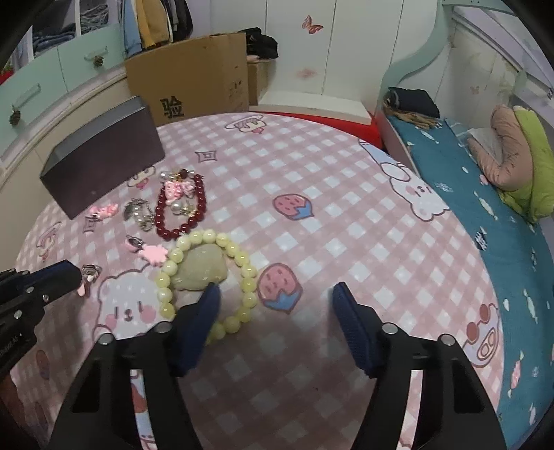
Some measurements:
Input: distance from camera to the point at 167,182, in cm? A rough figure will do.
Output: about 17 centimetres
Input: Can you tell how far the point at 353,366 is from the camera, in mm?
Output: about 98 millimetres
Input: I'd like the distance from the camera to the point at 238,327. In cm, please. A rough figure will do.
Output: about 11 centimetres
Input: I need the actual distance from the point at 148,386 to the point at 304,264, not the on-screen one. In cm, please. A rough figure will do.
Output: about 11 centimetres
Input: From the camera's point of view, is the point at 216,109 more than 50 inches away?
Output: no
